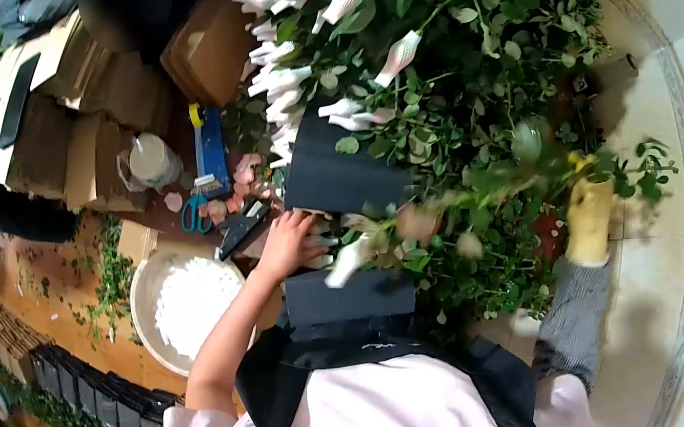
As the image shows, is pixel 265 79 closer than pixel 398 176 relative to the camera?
Yes

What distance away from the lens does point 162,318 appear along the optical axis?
1082mm

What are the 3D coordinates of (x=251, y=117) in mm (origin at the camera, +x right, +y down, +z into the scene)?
(-221, -229, 672)

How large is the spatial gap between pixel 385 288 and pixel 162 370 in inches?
56.67

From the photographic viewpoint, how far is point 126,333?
1199 mm

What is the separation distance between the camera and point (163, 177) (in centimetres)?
51.7

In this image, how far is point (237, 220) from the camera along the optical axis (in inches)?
24.49

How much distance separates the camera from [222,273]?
3.808 feet

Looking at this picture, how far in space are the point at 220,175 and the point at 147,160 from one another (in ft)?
0.569

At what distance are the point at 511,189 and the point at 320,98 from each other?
43.3 centimetres

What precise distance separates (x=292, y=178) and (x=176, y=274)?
882 millimetres

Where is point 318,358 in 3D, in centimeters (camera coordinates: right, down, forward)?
(-2.7, 14.4, 27.5)

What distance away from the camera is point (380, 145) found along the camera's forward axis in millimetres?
600

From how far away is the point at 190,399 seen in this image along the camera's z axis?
0.325 metres

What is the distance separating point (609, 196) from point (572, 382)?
263mm

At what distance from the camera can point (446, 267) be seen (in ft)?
2.051

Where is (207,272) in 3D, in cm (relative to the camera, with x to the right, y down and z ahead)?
(-56.4, 23.5, 114.6)

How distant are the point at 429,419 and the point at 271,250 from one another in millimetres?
380

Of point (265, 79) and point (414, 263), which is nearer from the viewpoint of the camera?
point (265, 79)

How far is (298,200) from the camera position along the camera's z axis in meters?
0.583
